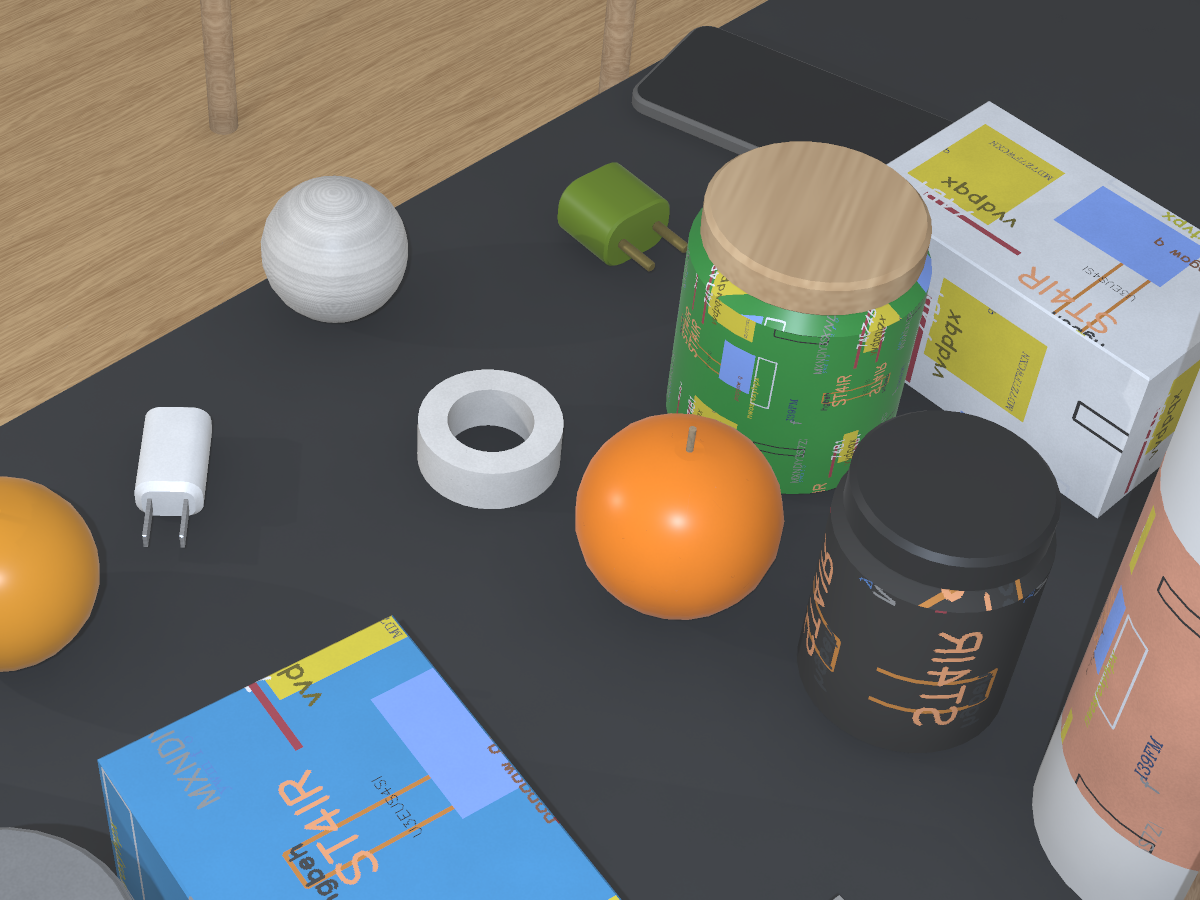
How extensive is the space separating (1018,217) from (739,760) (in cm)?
23.8

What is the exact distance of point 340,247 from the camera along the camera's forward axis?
2.536ft

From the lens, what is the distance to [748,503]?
26.95 inches

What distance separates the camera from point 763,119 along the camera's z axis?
0.912m

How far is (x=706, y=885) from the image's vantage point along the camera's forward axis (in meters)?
0.650

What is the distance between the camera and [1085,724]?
62.7 centimetres

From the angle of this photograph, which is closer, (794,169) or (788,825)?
(788,825)

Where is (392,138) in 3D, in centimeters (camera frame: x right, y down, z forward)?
(-20.5, -30.7, 203.3)

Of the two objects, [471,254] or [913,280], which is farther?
[471,254]

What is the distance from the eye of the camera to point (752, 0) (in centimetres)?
224.7

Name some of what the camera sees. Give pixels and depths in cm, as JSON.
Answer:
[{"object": "charger", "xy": [616, 216], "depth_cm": 83.1}]

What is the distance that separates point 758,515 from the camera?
687mm

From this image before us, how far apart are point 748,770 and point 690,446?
109mm

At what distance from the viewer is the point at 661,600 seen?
0.690 meters

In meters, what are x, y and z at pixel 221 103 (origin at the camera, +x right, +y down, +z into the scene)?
(-0.366, -0.335, 1.990)

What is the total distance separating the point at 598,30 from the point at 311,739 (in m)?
1.676

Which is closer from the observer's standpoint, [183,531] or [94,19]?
[183,531]

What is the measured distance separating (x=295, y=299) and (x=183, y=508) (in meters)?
0.104
